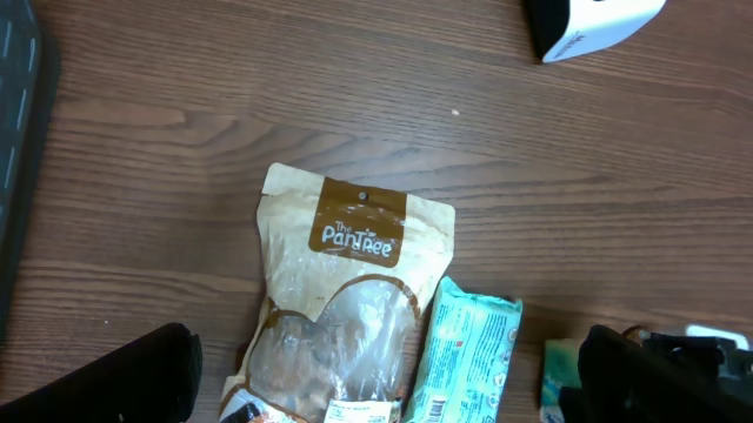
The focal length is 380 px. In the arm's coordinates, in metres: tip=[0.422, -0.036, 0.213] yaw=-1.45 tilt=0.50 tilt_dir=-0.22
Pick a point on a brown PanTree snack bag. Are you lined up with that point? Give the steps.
Brown PanTree snack bag: at (359, 240)
Going straight down, the gripper lands at: (329, 261)
Offset right in the picture ≈ 0.023 m
Offset up in the picture ≈ 0.015 m
Picture right, in the arm's axes = (cos(yaw), sin(yaw)) = (cos(-1.45), sin(-1.45)) = (0.121, -0.993)
Picture up, in the arm's axes = (-sin(yaw), cos(yaw)) = (0.993, 0.121)
Move = offset right × picture right + offset up × picture up = 0.023 × (0.121, -0.993) + 0.015 × (0.993, 0.121) = (0.018, -0.021) m
Goal = tip + move = (0.422, -0.036) + (0.018, -0.021) = (0.440, -0.057) m
Distance to move = √(0.018² + (-0.021)²) = 0.028 m
Lined up (within 0.02 m)? 0.028 ≥ 0.02, so no
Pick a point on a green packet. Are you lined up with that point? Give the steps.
Green packet: at (464, 366)
Going straight down, the gripper lands at: (329, 261)
Offset right in the picture ≈ 0.110 m
Offset up in the picture ≈ -0.087 m
Picture right, in the arm's axes = (cos(yaw), sin(yaw)) = (cos(-1.45), sin(-1.45)) = (0.121, -0.993)
Picture up, in the arm's axes = (-sin(yaw), cos(yaw)) = (0.993, 0.121)
Move = offset right × picture right + offset up × picture up = 0.110 × (0.121, -0.993) + (-0.087) × (0.993, 0.121) = (-0.073, -0.120) m
Goal = tip + move = (0.422, -0.036) + (-0.073, -0.120) = (0.349, -0.156) m
Distance to move = √((-0.073)² + (-0.120)²) = 0.140 m
Lined up (within 0.02 m)? 0.140 ≥ 0.02, so no
